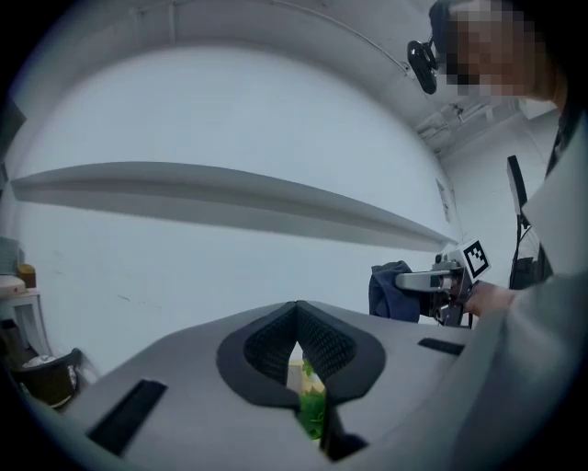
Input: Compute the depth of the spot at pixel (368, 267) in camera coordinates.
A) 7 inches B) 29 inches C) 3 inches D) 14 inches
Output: B
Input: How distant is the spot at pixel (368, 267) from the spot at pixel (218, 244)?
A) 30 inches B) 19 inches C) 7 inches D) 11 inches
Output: A
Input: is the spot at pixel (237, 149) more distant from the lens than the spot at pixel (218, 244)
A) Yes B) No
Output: B
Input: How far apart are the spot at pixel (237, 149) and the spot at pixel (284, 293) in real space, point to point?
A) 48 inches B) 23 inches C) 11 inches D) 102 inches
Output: B
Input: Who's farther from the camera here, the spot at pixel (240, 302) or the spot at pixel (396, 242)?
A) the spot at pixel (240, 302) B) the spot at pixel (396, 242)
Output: B
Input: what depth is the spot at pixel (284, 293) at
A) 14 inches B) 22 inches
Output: B
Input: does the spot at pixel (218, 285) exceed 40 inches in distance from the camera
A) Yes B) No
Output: B
